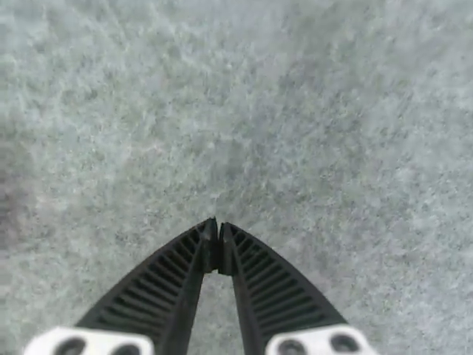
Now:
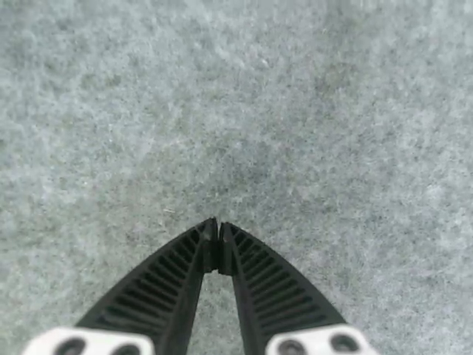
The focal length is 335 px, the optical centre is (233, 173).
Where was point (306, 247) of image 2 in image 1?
[284, 235]
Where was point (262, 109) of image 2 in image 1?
[231, 110]
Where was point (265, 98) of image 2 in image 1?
[233, 99]
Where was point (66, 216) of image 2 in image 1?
[59, 222]
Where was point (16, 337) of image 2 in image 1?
[24, 334]
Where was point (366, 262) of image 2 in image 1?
[342, 246]
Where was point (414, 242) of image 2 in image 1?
[387, 223]
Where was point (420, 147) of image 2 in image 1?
[385, 133]
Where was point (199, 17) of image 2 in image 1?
[164, 28]
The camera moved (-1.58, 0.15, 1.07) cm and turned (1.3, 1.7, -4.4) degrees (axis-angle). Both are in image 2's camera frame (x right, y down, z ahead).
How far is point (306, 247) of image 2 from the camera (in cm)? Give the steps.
In image 1: (284, 235)
Lens distortion: small
With the camera's turn undone = (284, 235) rotated by (-1.3, -1.7, 4.4) degrees = (269, 246)
Shift in x = 269 - 306 = -37 px
Pixels from centre = 269 - 233 = 36 px
Depth = (focal length * move right - pixels from centre * move ahead) / shift = (335 * (-1.58) - 36 * 1.07) / (-37) = (-529.3 - 38.52) / (-37) = -567.82 / (-37) = 15.3 cm
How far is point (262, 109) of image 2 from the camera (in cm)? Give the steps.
In image 1: (231, 110)
Lens distortion: small
With the camera's turn undone = (231, 110) rotated by (-1.3, -1.7, 4.4) degrees = (226, 117)
Shift in x = 226 - 262 = -36 px
Pixels from centre = 226 - 233 = -7 px
Depth = (focal length * move right - pixels from centre * move ahead) / shift = (335 * (-1.58) - (-7) * 1.07) / (-36) = (-529.3 - (-7.49)) / (-36) = -521.81 / (-36) = 14.5 cm
